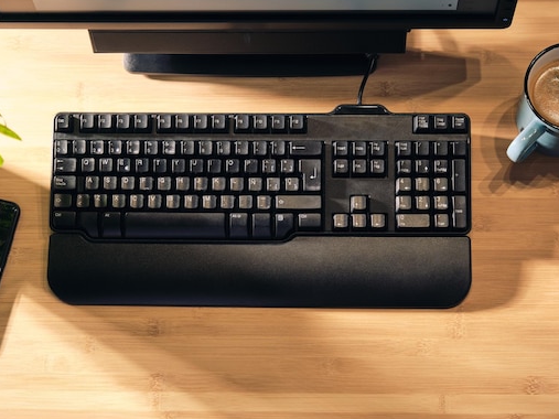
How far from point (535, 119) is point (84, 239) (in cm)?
50

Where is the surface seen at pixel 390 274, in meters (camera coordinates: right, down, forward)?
(0.12, 0.07, 0.77)

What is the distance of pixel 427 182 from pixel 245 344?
26 centimetres

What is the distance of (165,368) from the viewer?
30.1 inches

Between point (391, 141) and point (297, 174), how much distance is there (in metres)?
0.11

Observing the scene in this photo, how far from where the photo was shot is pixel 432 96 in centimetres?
84

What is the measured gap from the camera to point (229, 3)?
0.75m

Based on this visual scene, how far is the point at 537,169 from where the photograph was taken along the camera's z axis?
815mm

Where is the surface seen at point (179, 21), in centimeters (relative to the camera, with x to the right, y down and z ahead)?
(-11, -20, 76)

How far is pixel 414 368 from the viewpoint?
76 centimetres

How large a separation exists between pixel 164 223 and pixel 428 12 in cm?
36

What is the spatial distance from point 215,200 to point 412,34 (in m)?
0.31

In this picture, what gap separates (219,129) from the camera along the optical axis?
784 millimetres

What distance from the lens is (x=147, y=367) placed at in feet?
2.51

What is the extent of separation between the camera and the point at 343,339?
77cm

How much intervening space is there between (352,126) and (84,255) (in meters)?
0.33

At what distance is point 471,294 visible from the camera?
781mm

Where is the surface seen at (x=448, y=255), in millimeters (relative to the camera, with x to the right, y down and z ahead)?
(180, 49, 772)
